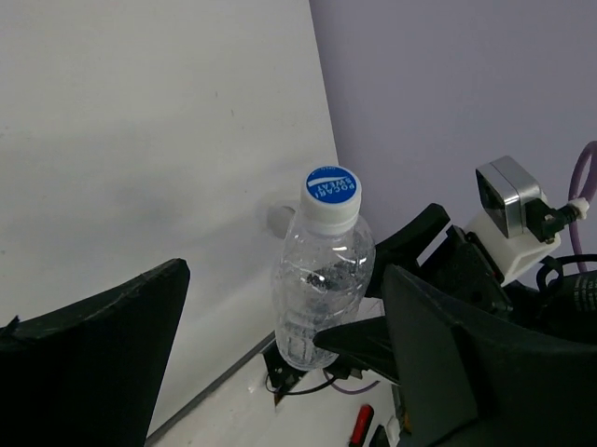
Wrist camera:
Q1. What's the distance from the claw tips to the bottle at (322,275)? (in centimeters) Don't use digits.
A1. Eight centimetres

